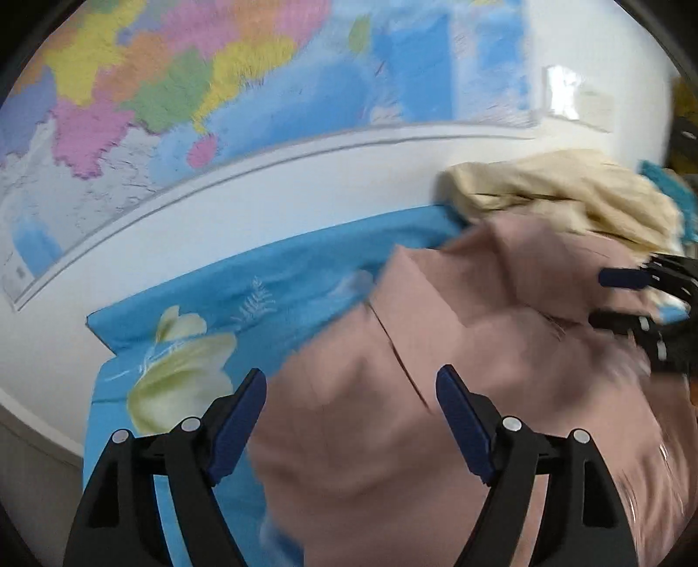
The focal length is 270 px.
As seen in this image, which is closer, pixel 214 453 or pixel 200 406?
pixel 214 453

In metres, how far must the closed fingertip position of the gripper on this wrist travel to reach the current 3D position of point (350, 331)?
0.09

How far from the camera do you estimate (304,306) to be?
0.984 feet

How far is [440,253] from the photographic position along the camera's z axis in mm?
279

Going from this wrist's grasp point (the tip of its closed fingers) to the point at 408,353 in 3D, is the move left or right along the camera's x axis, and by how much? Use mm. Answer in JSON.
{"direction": "right", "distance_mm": 46}

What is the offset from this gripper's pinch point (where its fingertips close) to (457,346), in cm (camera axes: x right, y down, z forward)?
(8.9, 0.4, 7.5)

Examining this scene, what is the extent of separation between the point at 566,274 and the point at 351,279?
0.795ft

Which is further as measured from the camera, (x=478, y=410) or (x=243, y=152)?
(x=243, y=152)

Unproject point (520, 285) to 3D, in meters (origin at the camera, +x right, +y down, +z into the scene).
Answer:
(0.171, -0.014, 0.229)

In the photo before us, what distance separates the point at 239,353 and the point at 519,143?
0.46 metres

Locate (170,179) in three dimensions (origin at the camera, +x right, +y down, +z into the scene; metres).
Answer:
(-0.189, -0.127, 0.218)

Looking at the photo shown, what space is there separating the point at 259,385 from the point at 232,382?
0.563ft

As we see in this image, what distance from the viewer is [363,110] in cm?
22.5

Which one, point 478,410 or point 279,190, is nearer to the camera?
point 478,410

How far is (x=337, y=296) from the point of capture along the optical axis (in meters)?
0.31

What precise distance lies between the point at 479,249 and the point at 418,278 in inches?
3.31

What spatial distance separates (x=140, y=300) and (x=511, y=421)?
40.6cm

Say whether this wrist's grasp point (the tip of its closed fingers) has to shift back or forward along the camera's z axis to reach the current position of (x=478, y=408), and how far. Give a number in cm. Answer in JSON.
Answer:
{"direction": "back", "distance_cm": 5.3}

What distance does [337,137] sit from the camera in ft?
0.79

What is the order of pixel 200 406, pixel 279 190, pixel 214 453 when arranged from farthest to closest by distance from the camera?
1. pixel 279 190
2. pixel 200 406
3. pixel 214 453

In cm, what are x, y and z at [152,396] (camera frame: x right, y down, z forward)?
(-22.7, 11.1, 23.4)

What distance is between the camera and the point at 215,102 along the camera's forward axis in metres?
0.18

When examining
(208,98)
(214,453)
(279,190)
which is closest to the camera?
(214,453)

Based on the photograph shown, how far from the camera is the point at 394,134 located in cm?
25.3

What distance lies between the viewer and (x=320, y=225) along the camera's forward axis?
31.5 cm

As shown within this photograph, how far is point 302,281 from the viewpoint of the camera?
0.33 metres

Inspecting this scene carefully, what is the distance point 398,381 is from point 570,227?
0.786 ft
